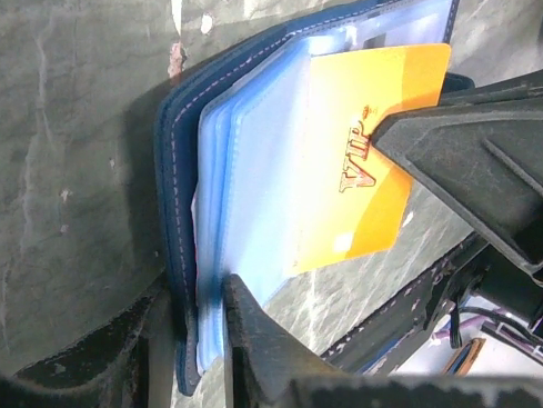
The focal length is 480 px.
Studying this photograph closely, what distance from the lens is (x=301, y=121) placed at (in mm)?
151

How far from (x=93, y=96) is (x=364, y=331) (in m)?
0.274

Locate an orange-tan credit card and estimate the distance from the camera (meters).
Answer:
(361, 166), 0.176 meters

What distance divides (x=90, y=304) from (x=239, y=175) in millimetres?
54

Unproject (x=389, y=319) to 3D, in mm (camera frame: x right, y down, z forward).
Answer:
(86, 85, 361)

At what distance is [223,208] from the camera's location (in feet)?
0.405

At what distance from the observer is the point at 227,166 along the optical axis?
118 mm

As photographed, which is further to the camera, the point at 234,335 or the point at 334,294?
the point at 334,294

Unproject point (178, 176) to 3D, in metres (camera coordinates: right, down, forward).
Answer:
(-0.022, -0.006, 0.111)

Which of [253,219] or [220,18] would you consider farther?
[253,219]

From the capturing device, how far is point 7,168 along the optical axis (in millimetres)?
93

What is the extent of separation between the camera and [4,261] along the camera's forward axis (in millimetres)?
101

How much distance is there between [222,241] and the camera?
0.423ft

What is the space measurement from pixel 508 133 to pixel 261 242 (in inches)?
3.57

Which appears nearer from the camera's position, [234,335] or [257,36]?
[234,335]

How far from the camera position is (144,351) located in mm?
85

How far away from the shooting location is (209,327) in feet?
0.470
